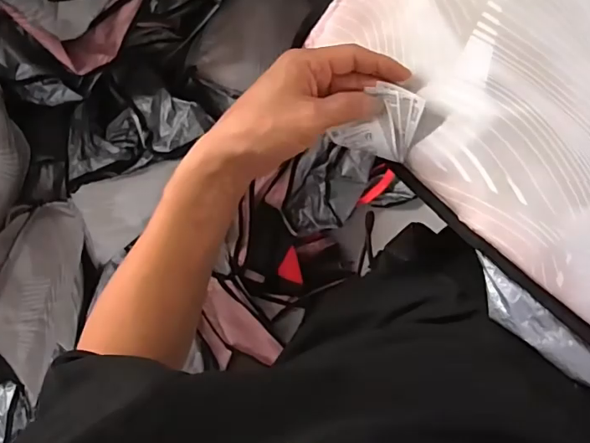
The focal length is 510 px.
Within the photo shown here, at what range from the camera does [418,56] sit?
38.3 centimetres

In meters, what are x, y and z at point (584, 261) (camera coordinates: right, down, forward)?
(0.206, 0.034, 0.327)

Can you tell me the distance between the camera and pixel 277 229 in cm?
111.6

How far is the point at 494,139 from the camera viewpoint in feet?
1.154

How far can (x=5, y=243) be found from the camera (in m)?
0.745

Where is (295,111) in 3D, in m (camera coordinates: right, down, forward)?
(0.000, -0.076, 0.348)

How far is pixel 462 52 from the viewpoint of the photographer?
0.362 meters

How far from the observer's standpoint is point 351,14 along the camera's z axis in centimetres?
41.6

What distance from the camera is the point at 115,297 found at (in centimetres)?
37.7

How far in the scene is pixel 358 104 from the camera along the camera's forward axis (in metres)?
0.371

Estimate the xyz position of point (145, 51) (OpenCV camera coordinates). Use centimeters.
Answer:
(-29.3, -31.9, 92.1)

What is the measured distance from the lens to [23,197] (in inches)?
33.32
